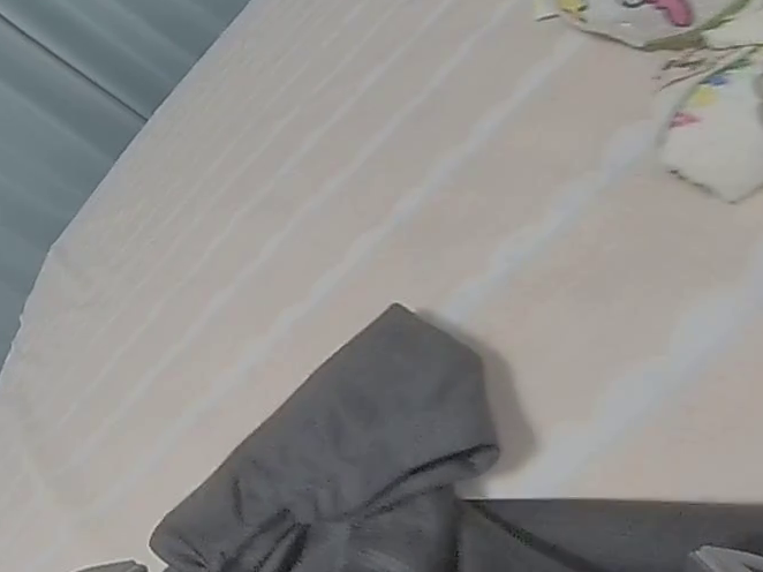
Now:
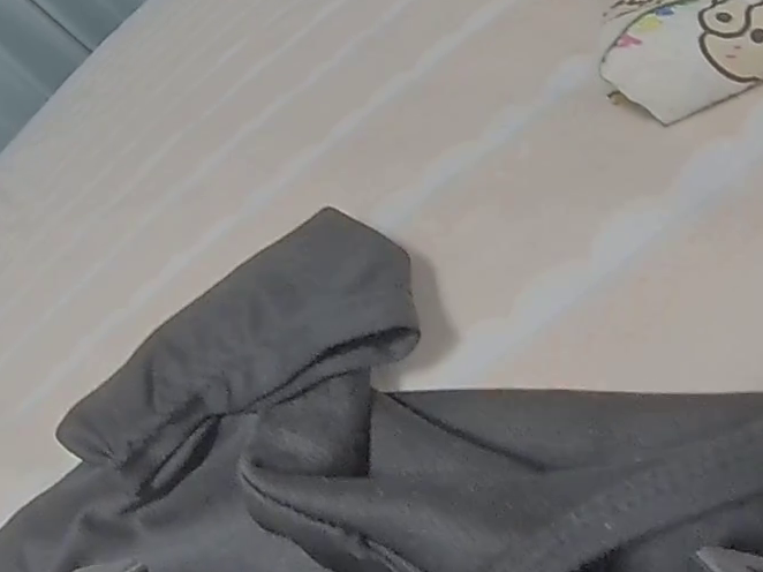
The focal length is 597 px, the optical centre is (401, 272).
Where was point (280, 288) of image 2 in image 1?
[357, 403]
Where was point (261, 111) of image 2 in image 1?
[318, 190]
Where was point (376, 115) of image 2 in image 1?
[434, 196]
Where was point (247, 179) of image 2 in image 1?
[311, 265]
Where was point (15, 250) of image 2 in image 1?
[90, 332]
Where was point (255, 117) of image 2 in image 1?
[312, 196]
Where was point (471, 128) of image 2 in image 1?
[533, 210]
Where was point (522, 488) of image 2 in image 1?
out of view
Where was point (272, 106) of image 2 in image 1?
[329, 185]
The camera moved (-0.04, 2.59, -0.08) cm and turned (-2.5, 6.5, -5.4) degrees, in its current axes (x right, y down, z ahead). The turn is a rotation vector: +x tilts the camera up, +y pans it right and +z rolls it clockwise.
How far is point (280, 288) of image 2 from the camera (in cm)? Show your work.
In image 1: (357, 403)
Lens distortion: small
Corrected for the turn = (357, 403) rotated by (2.5, -6.5, 5.4) degrees = (278, 370)
Parallax in y = 370 - 288 = 82 px
Pixels from centre = 370 - 272 = 98 px
Depth = (focal length * move down - pixels from centre * move ahead) / parallax = (597 * 2.59 - 98 * (-0.08)) / 82 = (1546.23 - (-7.84)) / 82 = 1554.07 / 82 = 19.0 cm
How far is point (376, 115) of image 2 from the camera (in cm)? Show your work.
In image 1: (434, 196)
Lens distortion: small
Corrected for the turn = (434, 196) rotated by (2.5, -6.5, 5.4) degrees = (375, 170)
Parallax in y = 170 - 115 = 55 px
Pixels from centre = 170 - 272 = -102 px
Depth = (focal length * move down - pixels from centre * move ahead) / parallax = (597 * 2.59 - (-102) * (-0.08)) / 55 = (1546.23 - 8.16) / 55 = 1538.07 / 55 = 28.0 cm
